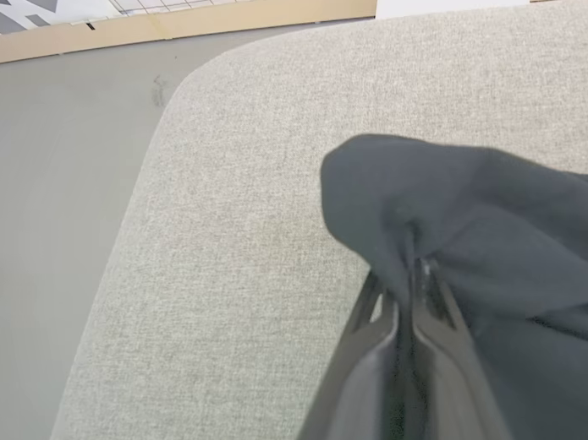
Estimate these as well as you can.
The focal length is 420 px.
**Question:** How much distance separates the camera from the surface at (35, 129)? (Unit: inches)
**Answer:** Roughly 40.1 inches from the viewpoint.

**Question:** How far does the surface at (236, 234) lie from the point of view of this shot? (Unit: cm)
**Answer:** I'd say 24.5 centimeters.

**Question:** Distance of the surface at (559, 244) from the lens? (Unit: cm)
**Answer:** The camera is 15.4 centimeters from the surface at (559, 244).

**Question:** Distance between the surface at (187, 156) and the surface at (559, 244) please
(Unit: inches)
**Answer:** That's roughly 9.2 inches.

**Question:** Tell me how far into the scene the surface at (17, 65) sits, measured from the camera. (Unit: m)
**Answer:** About 1.158 meters from the camera.

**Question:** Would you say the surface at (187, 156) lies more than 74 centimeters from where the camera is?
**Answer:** no

